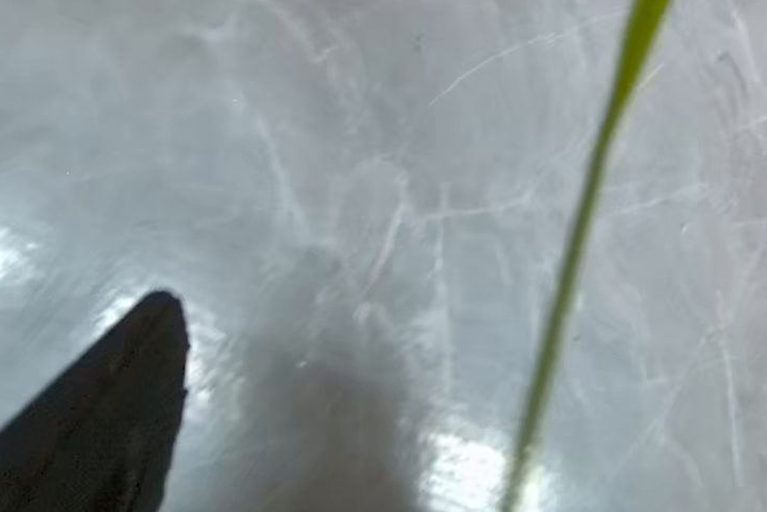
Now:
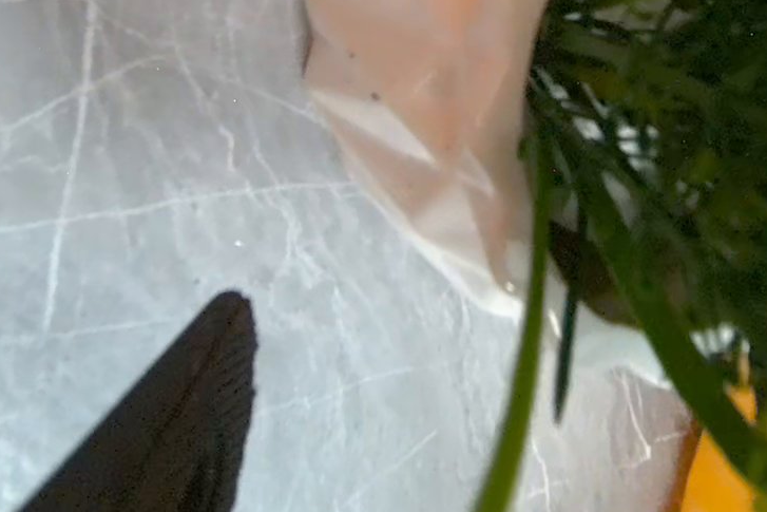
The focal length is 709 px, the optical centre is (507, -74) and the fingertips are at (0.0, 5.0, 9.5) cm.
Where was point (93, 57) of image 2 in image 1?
out of view
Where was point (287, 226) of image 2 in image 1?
out of view
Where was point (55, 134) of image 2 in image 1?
out of view
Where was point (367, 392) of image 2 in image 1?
[597, 29]
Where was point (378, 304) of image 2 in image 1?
out of view
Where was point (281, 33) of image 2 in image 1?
out of view
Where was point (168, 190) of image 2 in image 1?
out of view
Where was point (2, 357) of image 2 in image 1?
[317, 4]
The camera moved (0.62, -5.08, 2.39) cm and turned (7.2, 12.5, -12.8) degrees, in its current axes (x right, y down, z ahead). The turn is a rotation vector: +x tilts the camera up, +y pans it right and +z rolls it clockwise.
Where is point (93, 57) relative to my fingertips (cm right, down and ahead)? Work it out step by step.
Match in image 1: out of view, so can't triangulate
Depth by eye ≈ 13.7 cm
Right of the camera = (x - centre x) * depth / focal length = (93 - 507) * 13.7 / 709 = -8.0 cm
Down from the camera = (y - centre y) * depth / focal length = (57 - (-74)) * 13.7 / 709 = 2.5 cm
From the fingertips = (right, down, depth) - fingertips = (-8.0, 2.5, 13.7) - (0.0, 5.0, 9.5) = (-8.0, -2.5, 4.2) cm
Would closing now pinch that exact spot? no
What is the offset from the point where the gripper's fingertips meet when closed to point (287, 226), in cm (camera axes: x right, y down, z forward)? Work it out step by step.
Match in image 1: out of view, so can't triangulate
Depth by eye ≈ 15.6 cm
Right of the camera ≈ -4.8 cm
Down from the camera ≈ 6.2 cm
From the fingertips = (right, down, depth) - fingertips = (-4.8, 6.2, 15.6) - (0.0, 5.0, 9.5) = (-4.8, 1.2, 6.1) cm
Would closing now pinch that exact spot? no
